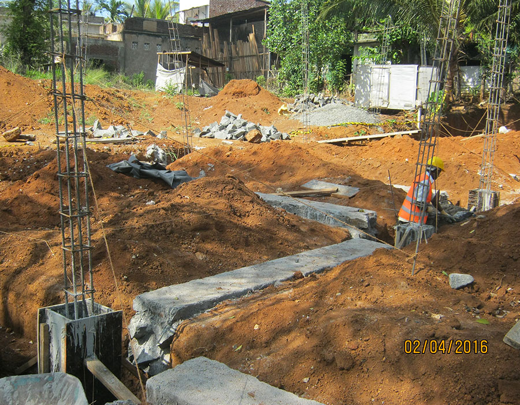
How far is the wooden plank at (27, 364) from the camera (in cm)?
401.6
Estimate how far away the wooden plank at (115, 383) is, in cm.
303.3
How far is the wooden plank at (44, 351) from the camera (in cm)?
342.0
